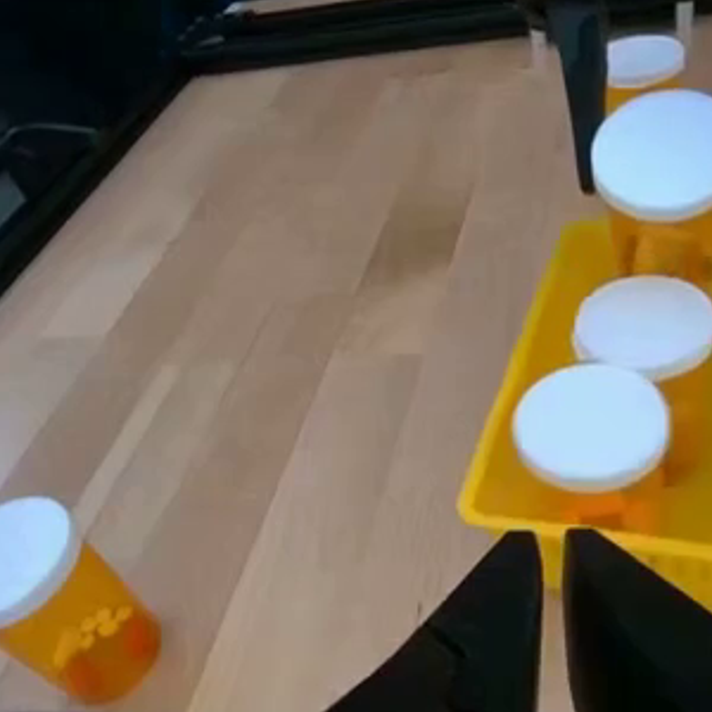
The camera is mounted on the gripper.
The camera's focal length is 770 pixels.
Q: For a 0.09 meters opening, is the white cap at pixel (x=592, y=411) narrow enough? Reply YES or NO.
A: YES.
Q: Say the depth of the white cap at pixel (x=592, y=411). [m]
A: Around 0.225 meters.
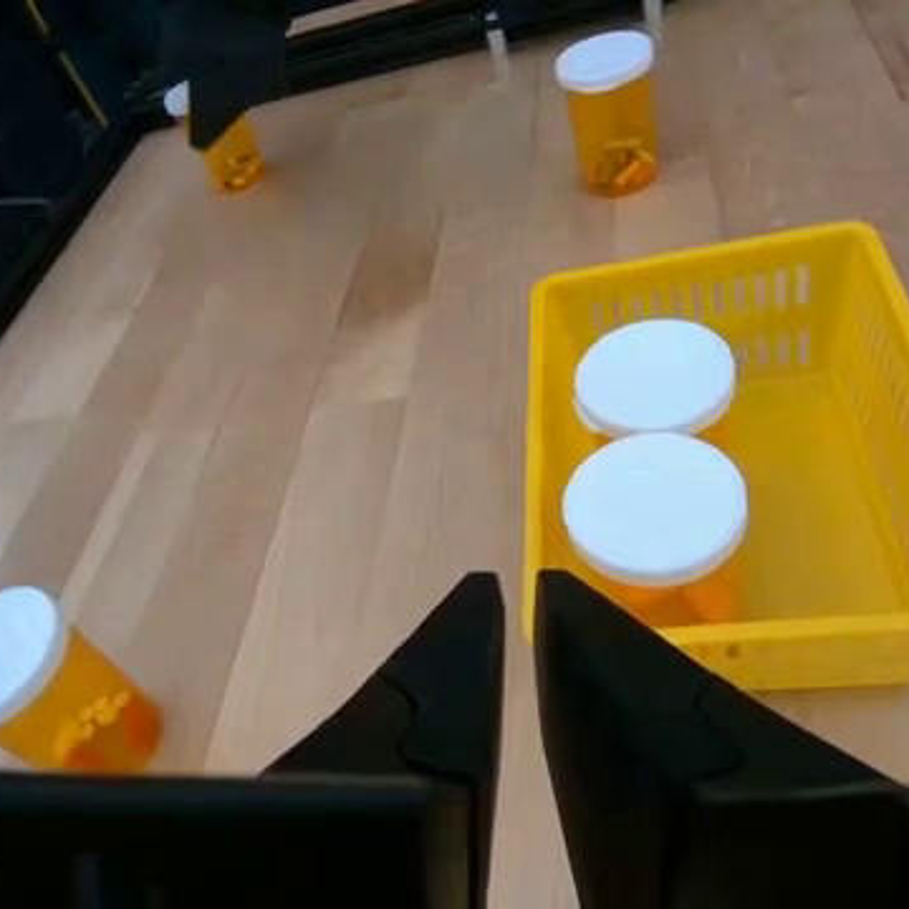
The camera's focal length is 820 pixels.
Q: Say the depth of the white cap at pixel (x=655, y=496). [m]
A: Around 0.205 meters.
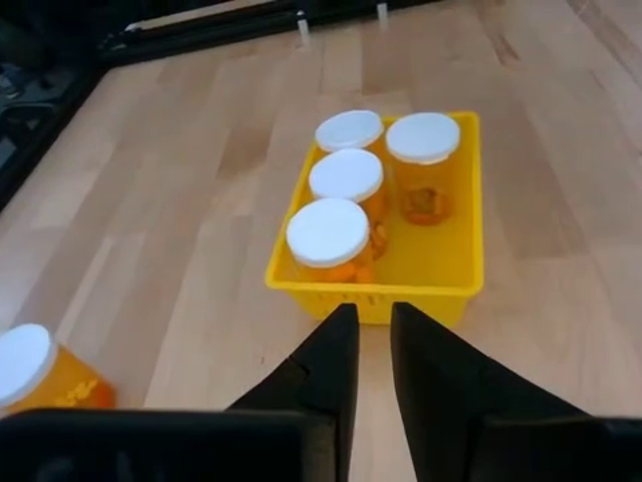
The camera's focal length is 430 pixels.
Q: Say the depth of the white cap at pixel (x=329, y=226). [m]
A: Around 0.234 meters.
